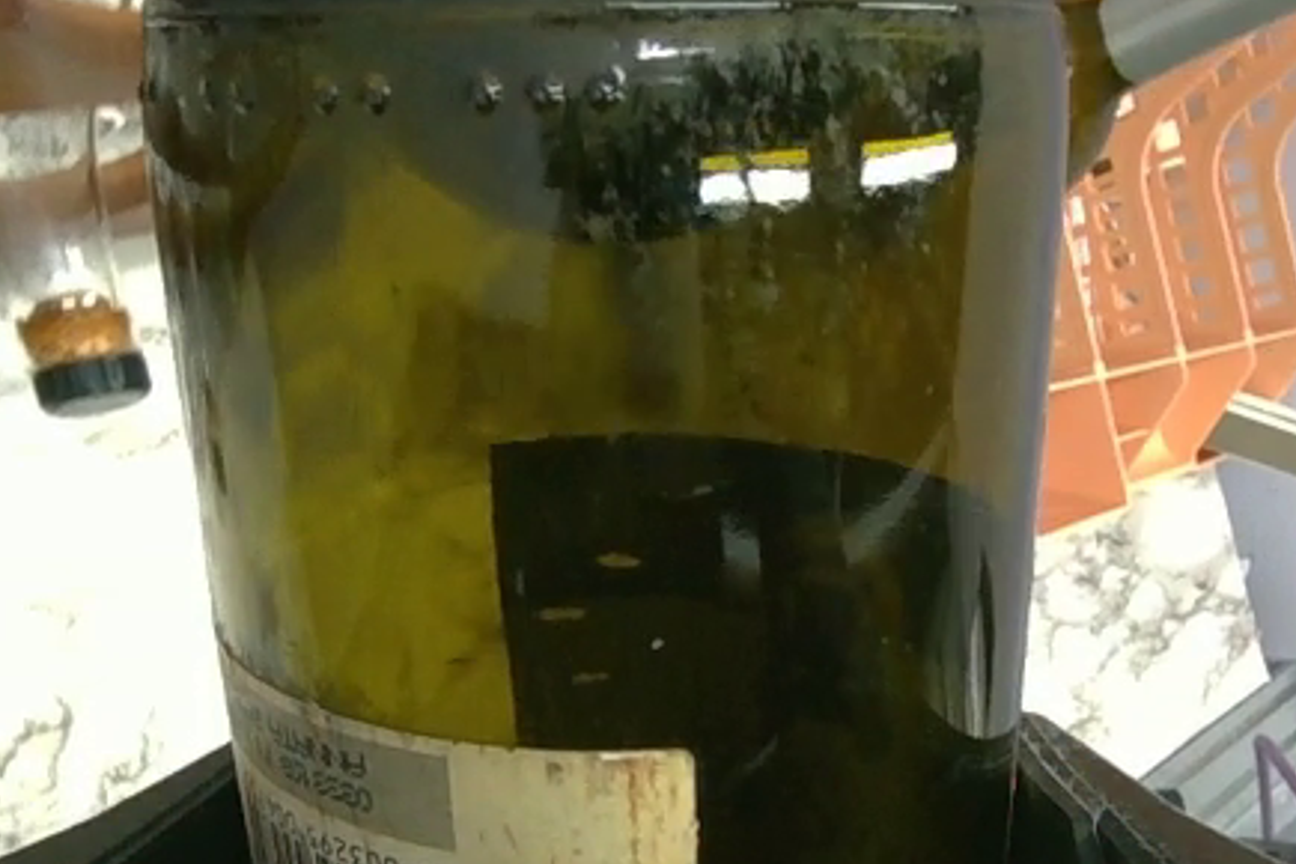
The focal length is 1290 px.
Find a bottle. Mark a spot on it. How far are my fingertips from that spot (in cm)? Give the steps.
Where the fingertips would meet: pixel (640, 741), depth ≈ 14.9 cm
Bottle: pixel (609, 174), depth ≈ 7.4 cm
Ahead = object depth − fingertip depth = 7.4 − 14.9 = -7.5 cm
Right of the fingertips ≈ 0.2 cm
Down from the fingertips ≈ -4.2 cm
Distance = √(ahead² + right² + down²) = √((-7.5)² + 0.2² + (-4.2)²) = 8.6 cm
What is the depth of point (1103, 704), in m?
0.724
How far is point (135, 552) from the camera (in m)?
0.390
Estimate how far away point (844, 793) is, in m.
0.093
